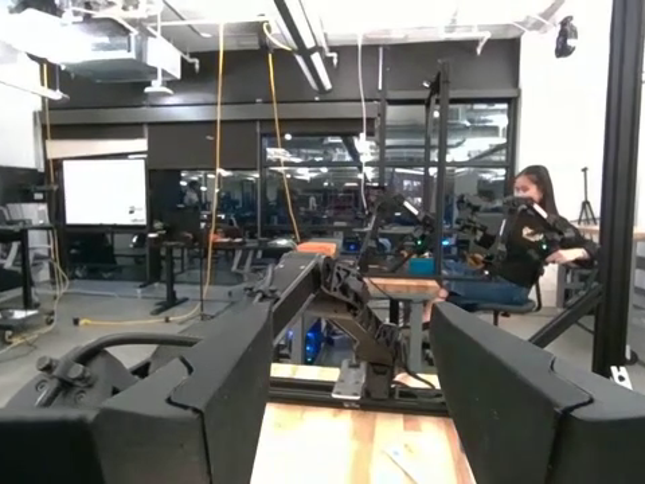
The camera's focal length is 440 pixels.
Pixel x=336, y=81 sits 521.3 cm from the camera.
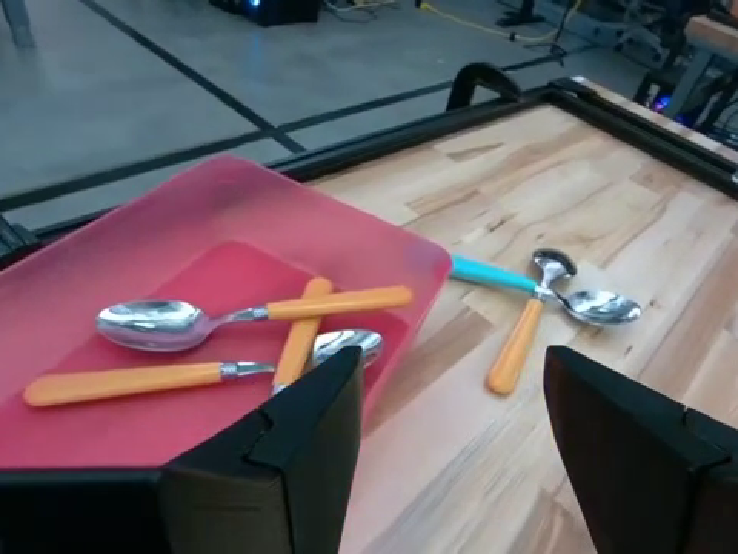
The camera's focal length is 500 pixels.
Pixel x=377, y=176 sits 50.2 cm from the camera.
